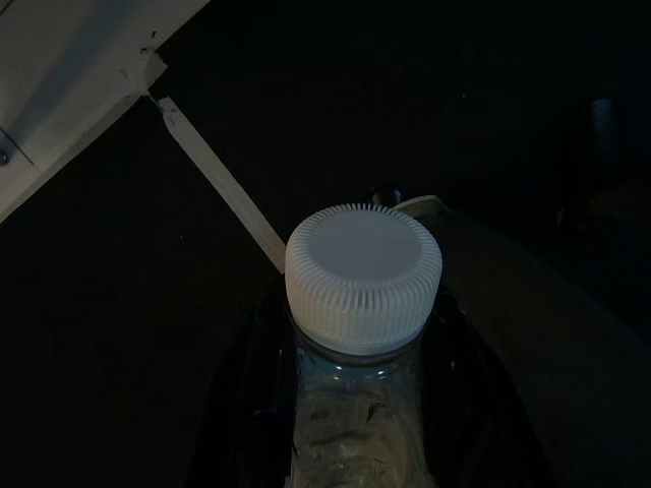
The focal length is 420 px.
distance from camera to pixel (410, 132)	56.7 centimeters
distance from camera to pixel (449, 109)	55.6 centimeters
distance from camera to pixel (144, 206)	61.7 centimeters
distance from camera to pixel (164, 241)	62.1 centimeters
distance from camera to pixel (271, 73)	56.6 centimeters
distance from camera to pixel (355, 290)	6.6 centimeters
